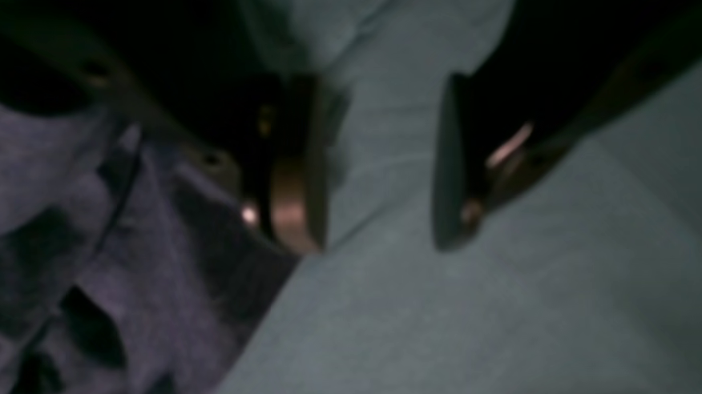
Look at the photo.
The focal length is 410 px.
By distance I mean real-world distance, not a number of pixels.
Can you measure the spot at pixel (368, 295) to the spot at pixel (584, 192)? -> 118 millimetres
distance from camera to the spot at pixel (591, 212)? -> 197 millimetres
How far off is the spot at pixel (368, 295) from whoever took this picture? -> 213 millimetres
How far away does the spot at pixel (381, 216) sit from the point where this was shot? -> 206 millimetres
What's the distance from my viewpoint to the spot at pixel (347, 82)? -> 195 millimetres
Please tell me the depth of the spot at pixel (584, 192) as seen from the camera. -> 196 millimetres
